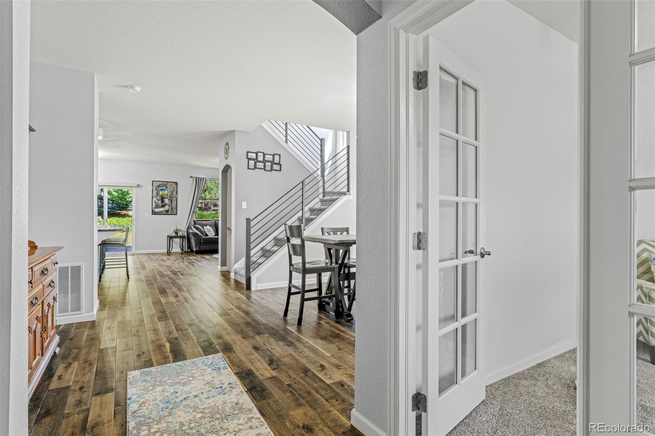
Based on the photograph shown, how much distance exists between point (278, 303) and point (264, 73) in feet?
8.75

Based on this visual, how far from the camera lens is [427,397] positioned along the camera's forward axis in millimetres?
1577

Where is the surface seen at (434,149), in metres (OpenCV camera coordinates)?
(0.49, -0.32, 1.59)

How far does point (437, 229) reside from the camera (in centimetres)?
161

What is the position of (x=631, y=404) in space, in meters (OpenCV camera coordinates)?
(0.78, 0.48, 0.88)

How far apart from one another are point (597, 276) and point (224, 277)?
5.71m

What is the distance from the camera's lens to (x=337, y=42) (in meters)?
2.99

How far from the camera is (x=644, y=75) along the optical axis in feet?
2.81

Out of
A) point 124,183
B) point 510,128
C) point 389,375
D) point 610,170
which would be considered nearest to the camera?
point 610,170

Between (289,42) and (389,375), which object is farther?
(289,42)

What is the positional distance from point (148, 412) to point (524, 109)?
3.03 meters

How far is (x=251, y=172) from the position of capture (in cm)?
614

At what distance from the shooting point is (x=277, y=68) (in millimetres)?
3506

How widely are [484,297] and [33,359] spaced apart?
2.80 m

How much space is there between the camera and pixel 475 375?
193 centimetres

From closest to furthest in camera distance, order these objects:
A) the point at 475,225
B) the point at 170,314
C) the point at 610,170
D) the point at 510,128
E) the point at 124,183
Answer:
the point at 610,170, the point at 475,225, the point at 510,128, the point at 170,314, the point at 124,183

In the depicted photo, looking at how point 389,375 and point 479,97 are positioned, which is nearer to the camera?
point 389,375

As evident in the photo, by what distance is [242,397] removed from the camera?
2039 mm

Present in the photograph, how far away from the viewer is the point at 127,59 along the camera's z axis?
327 cm

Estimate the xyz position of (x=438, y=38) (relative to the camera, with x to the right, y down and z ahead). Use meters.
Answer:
(0.62, -1.00, 1.90)

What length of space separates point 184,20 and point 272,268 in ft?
11.4

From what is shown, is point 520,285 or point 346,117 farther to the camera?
point 346,117

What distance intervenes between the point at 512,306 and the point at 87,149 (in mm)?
4209
